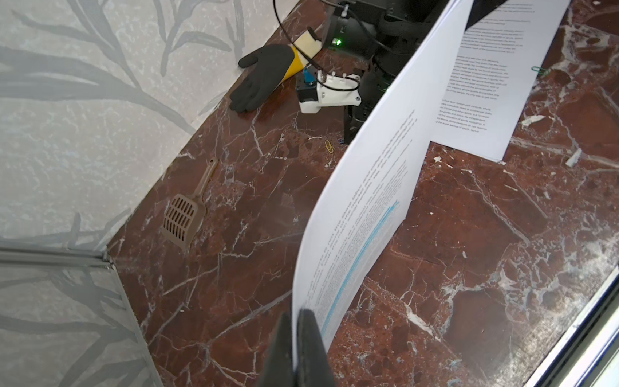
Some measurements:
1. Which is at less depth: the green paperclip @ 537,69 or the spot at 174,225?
the green paperclip @ 537,69
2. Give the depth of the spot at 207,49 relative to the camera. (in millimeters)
542 millimeters
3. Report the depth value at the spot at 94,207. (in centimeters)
54.6 centimeters
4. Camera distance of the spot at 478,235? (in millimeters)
351 millimeters
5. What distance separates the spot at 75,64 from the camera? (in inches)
15.7 inches
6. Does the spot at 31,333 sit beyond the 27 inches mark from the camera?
no
